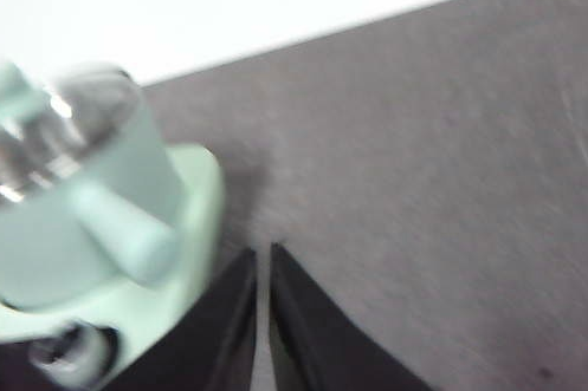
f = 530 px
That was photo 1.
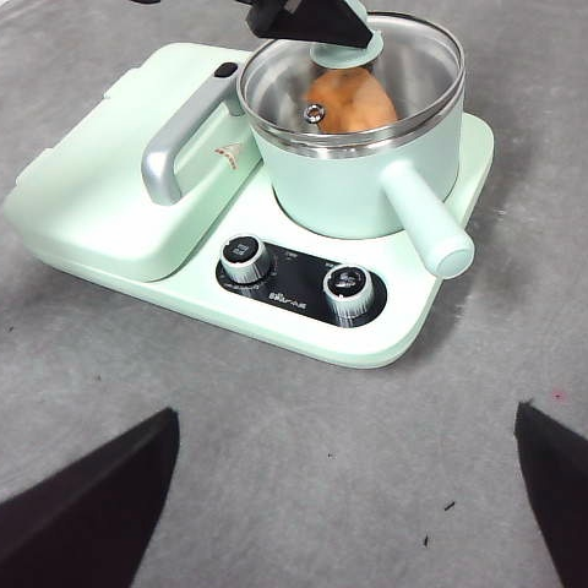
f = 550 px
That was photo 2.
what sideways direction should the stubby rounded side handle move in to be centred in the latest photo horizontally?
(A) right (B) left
(B) left
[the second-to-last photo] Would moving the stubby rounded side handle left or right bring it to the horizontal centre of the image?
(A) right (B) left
(A) right
